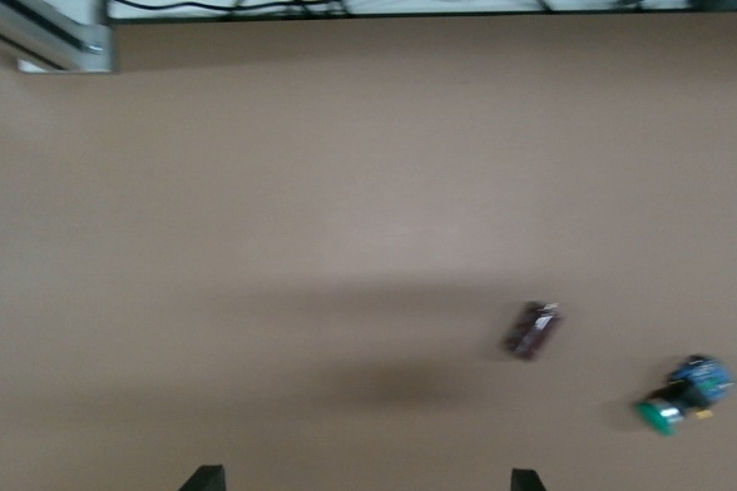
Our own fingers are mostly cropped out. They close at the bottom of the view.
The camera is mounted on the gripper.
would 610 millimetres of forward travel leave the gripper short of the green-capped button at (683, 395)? Nope
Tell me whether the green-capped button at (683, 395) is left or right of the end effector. Right
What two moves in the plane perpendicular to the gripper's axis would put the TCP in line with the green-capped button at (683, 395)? Right by 267 millimetres, down by 56 millimetres
